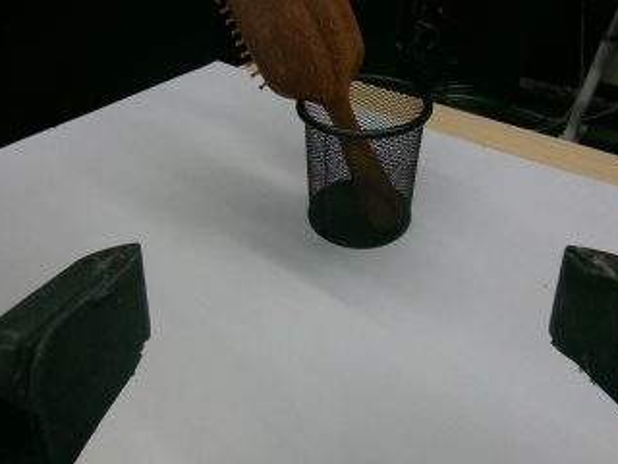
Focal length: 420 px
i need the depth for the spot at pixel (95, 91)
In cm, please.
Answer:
approx. 82.2 centimetres
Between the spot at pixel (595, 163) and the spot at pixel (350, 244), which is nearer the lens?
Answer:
the spot at pixel (350, 244)
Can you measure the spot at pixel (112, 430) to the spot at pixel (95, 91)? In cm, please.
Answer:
approx. 77.8 centimetres
